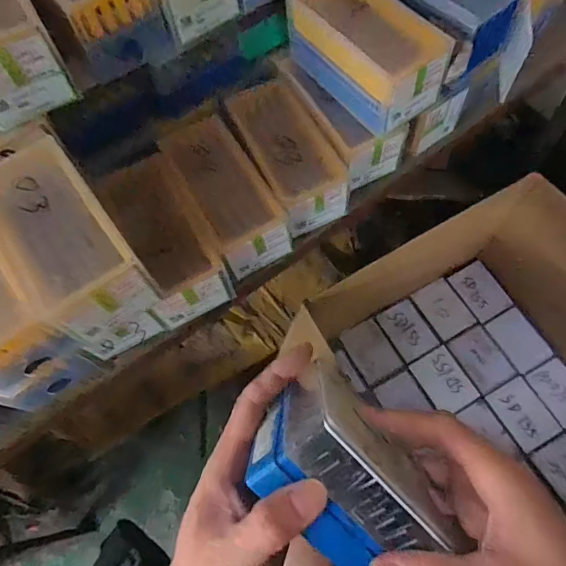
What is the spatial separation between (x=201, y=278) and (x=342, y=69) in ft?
0.633

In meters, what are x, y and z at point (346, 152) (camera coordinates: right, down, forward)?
(0.049, -0.102, 0.342)

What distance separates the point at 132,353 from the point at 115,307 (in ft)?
0.301

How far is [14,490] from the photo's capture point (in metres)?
0.524

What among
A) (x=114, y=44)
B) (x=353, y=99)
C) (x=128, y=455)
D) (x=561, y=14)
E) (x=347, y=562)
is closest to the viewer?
(x=347, y=562)

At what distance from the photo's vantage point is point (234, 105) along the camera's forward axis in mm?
373

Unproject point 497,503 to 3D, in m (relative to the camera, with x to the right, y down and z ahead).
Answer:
(0.113, 0.116, 0.231)

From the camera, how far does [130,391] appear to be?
611 mm

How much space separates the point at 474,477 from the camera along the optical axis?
239 mm

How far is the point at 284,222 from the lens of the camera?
12.94 inches

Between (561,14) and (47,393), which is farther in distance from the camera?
(561,14)

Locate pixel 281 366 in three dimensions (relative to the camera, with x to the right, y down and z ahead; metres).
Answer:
(-0.001, 0.052, 0.271)

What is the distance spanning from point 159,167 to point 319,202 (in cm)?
13.0

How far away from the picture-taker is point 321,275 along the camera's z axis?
683 millimetres

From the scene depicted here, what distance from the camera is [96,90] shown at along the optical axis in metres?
0.319

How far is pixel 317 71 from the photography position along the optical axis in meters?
0.360

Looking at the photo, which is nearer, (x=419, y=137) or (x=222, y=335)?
(x=419, y=137)

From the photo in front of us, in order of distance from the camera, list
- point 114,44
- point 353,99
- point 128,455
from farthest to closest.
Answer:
point 128,455 > point 353,99 > point 114,44

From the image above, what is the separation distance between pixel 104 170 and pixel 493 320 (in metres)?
0.699

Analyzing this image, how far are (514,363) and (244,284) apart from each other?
60.2 centimetres

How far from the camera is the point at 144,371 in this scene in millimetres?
607

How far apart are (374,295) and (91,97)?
516 mm

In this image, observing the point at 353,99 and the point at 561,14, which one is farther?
the point at 561,14
